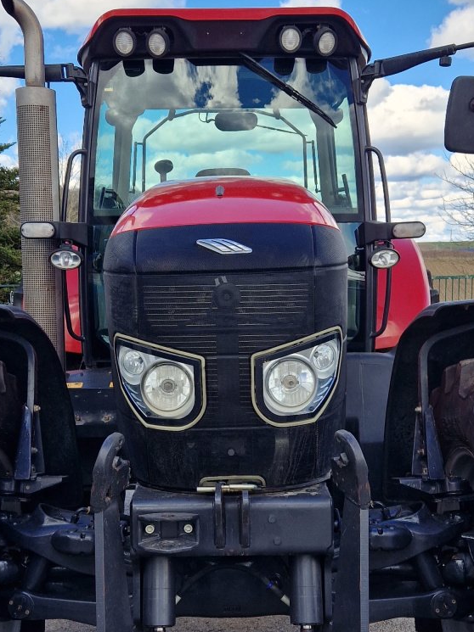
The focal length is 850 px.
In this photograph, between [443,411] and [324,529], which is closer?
[324,529]

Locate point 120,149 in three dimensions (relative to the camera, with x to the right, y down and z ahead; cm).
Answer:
(-47, -67, 353)

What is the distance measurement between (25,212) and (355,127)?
134 cm

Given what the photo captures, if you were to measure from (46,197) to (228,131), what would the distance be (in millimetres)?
786

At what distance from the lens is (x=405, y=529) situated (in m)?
2.36

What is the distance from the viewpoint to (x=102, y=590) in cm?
203

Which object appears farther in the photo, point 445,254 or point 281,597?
point 445,254

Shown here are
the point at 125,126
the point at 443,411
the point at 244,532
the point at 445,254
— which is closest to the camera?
the point at 244,532

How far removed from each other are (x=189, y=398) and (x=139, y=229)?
477 mm

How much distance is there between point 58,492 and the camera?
109 inches

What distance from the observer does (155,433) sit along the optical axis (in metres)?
2.27

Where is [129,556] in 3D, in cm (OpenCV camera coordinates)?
(-28, 62, 215)

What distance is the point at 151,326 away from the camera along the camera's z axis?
2.25m

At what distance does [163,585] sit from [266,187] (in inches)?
46.1

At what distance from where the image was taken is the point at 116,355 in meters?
2.36

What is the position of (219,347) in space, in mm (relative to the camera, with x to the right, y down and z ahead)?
(-45, 84, 2223)

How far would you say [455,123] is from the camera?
10.9 feet

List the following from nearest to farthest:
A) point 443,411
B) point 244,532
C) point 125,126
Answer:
1. point 244,532
2. point 443,411
3. point 125,126

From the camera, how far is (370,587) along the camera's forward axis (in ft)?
8.22

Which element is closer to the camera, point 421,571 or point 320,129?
point 421,571

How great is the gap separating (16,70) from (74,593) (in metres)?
1.92

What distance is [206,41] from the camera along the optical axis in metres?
3.25

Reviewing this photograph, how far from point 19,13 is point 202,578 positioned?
2.15 meters
